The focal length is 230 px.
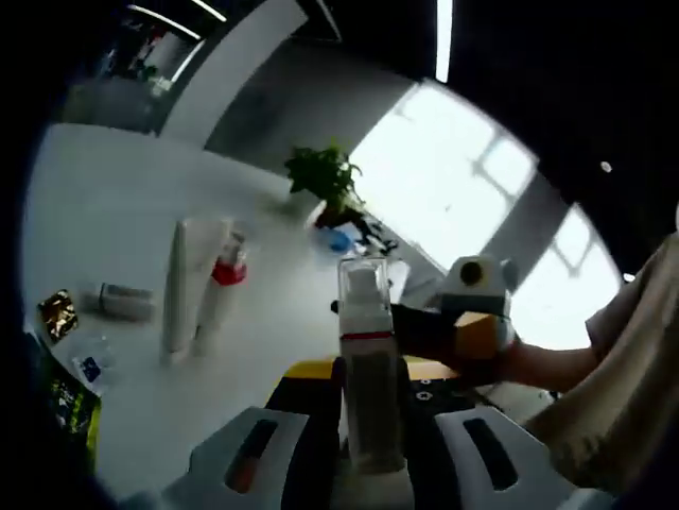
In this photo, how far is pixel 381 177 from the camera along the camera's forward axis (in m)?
2.222

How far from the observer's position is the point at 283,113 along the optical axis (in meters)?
2.221

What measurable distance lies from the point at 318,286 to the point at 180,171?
59.1 centimetres

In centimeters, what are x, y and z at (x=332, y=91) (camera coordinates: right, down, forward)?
(-34.9, -202.2, 211.5)

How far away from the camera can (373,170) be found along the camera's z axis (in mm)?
2227

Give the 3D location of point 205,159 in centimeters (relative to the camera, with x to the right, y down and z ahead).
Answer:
(-68.5, -44.5, 73.5)

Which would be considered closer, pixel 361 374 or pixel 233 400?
pixel 361 374

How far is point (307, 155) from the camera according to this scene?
2.896 ft

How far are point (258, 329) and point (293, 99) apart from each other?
2.908 meters

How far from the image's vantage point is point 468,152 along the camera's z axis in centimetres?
198.4

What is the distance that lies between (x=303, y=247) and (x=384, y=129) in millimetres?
2030

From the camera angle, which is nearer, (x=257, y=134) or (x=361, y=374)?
(x=361, y=374)

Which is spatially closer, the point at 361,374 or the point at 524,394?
the point at 361,374

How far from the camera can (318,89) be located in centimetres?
212.7

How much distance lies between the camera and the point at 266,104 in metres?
2.208

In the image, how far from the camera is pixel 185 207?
40.4cm

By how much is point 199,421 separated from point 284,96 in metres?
3.152
